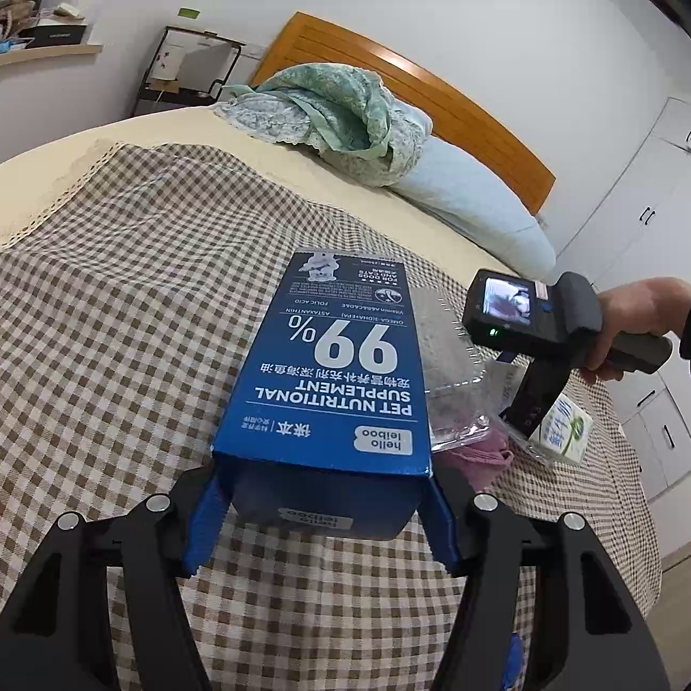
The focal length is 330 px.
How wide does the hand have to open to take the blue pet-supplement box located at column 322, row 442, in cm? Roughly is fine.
6
